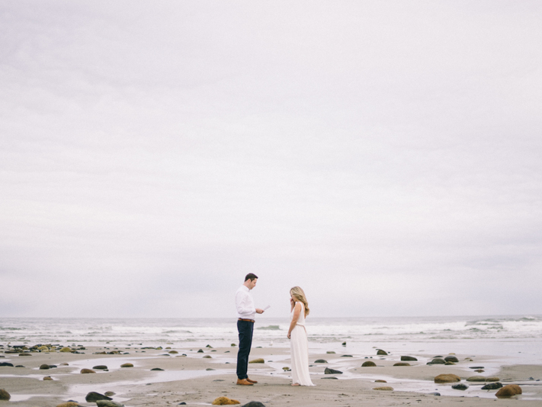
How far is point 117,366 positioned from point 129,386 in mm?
4491

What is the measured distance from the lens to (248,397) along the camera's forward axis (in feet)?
24.9

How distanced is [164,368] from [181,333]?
29.0 meters

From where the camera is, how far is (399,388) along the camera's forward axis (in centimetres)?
914

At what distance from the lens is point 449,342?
27.3 m

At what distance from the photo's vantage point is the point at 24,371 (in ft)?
36.6

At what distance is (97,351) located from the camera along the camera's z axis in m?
19.8

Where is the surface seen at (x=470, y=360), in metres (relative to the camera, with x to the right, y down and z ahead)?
(6.94, 5.49, 15.19)

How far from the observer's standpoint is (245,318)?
9179mm

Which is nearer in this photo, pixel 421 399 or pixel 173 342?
pixel 421 399

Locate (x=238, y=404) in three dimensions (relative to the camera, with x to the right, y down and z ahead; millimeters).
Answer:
(-508, 3186, 6877)

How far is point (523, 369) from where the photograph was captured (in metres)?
12.0

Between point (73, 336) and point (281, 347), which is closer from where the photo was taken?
point (281, 347)

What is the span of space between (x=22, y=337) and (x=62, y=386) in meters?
28.1

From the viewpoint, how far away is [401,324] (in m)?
57.0

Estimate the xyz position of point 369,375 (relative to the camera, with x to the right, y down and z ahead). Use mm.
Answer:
(2639, 4629, 11703)

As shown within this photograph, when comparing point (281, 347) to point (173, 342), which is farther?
point (173, 342)

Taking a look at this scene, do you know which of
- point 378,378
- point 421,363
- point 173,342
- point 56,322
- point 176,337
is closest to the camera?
point 378,378

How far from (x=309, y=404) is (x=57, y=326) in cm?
4945

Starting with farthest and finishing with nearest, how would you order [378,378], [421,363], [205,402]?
[421,363] > [378,378] > [205,402]

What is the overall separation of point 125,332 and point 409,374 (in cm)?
3481

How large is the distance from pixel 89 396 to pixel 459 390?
269 inches

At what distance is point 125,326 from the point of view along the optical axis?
5126 cm
